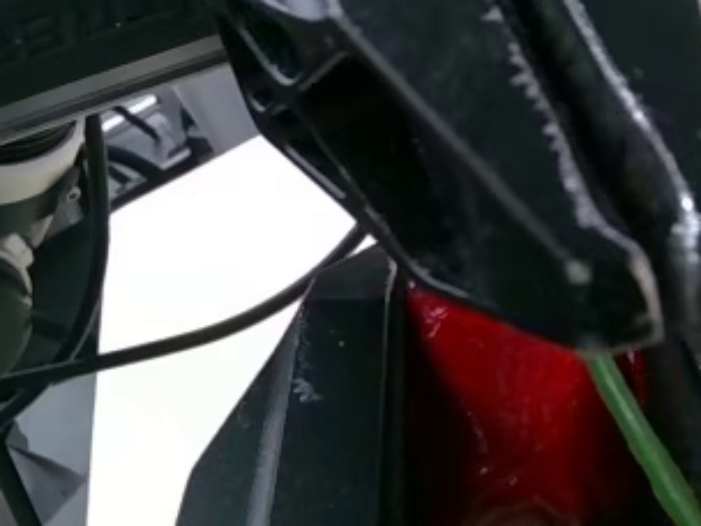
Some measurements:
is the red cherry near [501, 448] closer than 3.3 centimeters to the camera No
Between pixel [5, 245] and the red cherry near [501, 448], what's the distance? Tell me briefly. Somewhere around 20.3 centimeters.
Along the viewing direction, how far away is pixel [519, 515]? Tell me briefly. I'd estimate 7.0 centimeters.
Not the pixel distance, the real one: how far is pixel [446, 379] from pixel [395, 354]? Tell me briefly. Roughly 0.6 centimeters.
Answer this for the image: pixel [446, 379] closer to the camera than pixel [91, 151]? Yes
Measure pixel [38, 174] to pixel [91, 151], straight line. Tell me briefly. Roughly 2.1 centimeters.
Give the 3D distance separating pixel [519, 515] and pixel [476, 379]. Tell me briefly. Straight line: 1.1 centimeters.
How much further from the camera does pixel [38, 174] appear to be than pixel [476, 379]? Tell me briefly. My estimate is 16.2 centimeters.
